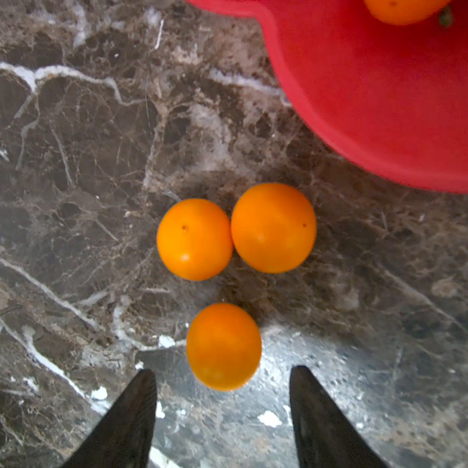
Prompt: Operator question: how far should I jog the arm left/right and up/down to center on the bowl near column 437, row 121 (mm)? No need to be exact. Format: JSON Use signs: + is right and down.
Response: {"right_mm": 56, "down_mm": -82}

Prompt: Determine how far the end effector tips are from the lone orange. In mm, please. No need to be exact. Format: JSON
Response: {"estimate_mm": 12}

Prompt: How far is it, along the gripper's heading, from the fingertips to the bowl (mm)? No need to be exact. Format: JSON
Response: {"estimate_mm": 12}

